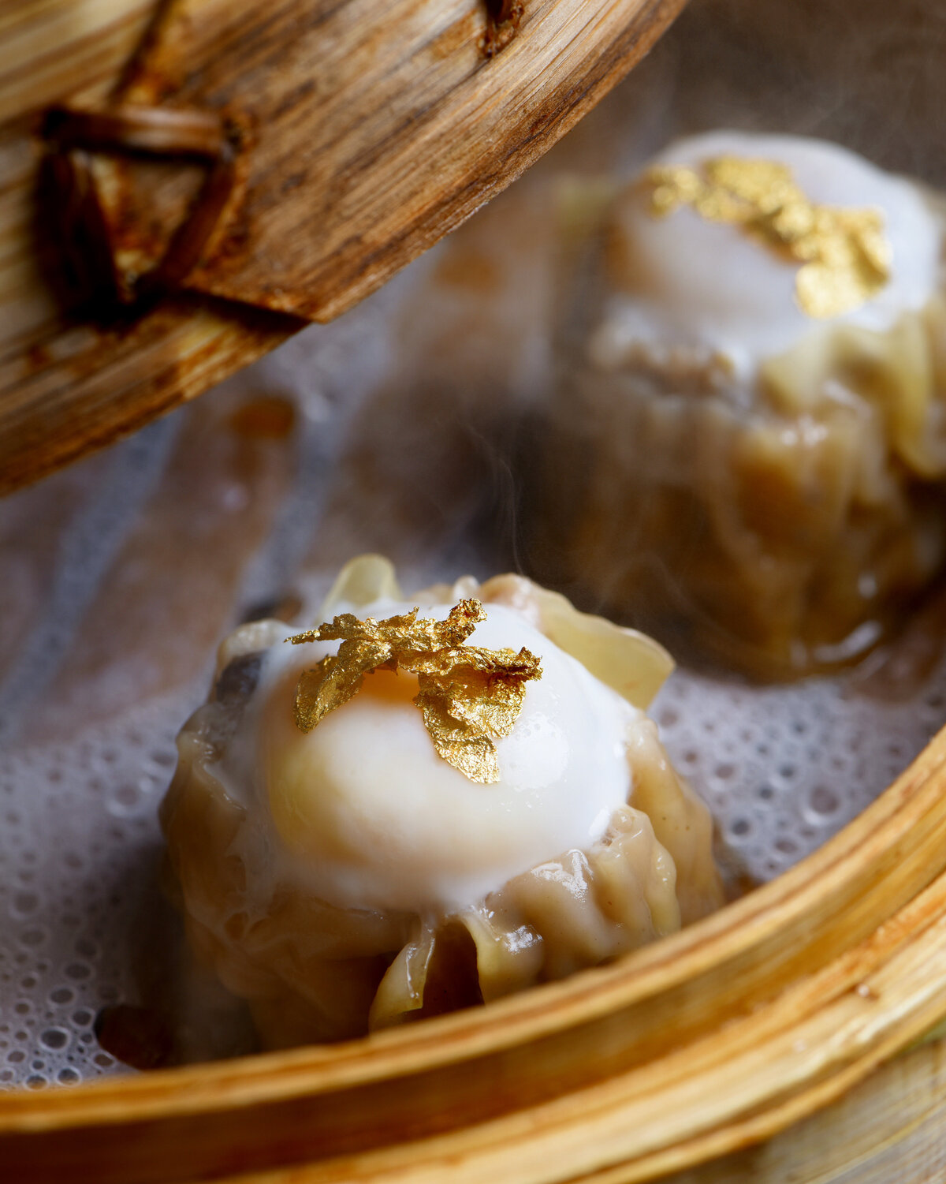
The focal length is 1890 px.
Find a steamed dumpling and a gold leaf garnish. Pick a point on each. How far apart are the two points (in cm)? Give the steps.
Steamed dumpling: pixel (422, 838), depth ≈ 15.8 cm
Gold leaf garnish: pixel (441, 669), depth ≈ 16.0 cm
Gap in the image plane ≈ 1.4 cm
Depth gap = 16.0 - 15.8 = 0.2 cm
Straight-line distance = sqrt(gap in the image plane^2 + depth gap^2) = sqrt(1.4^2 + 0.2^2) = 1.4 cm
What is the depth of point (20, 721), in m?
0.21
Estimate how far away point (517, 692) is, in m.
0.16
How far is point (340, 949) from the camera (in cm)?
16.4
